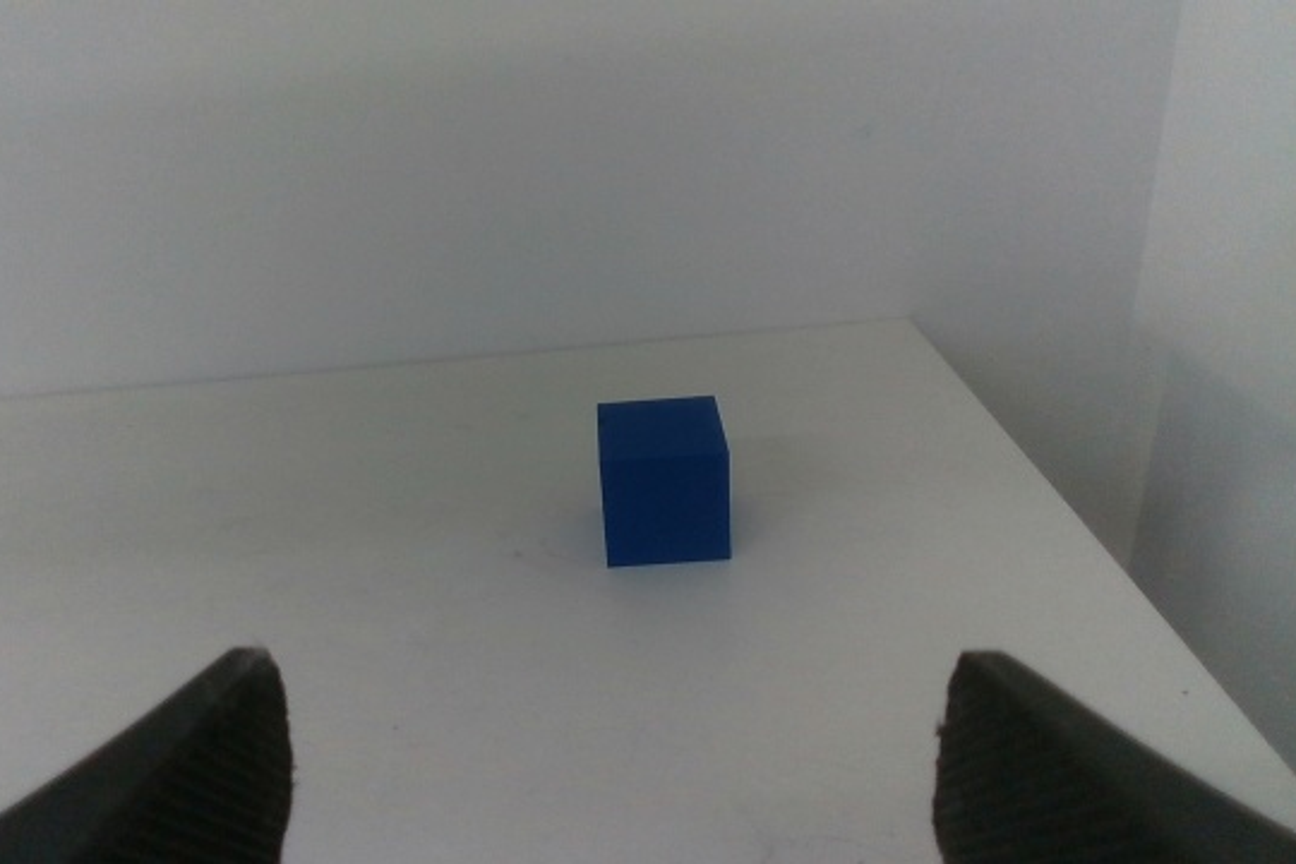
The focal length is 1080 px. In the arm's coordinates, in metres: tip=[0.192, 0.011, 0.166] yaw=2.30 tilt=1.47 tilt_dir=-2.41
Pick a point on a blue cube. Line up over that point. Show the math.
Blue cube: pixel (666, 481)
Where the gripper would land: below the picture
Offset right in the picture ≈ 0.026 m
Offset up in the picture ≈ 0.286 m
Picture right, in the arm's axes = (cos(yaw), sin(yaw)) = (cos(2.30), sin(2.30)) = (-0.666, 0.746)
Picture up, in the arm's axes = (-sin(yaw), cos(yaw)) = (-0.746, -0.666)
Move = offset right · picture right + offset up · picture up = 0.026 · (-0.666, 0.746) + 0.286 · (-0.746, -0.666) = (-0.231, -0.171) m
Target = tip + move = (0.192, 0.011) + (-0.231, -0.171) = (-0.039, -0.160) m
Distance to move = √((-0.231)² + (-0.171)²) = 0.287 m
Lined up before the move (within 0.02 m)? 0.287 ≥ 0.02, so no
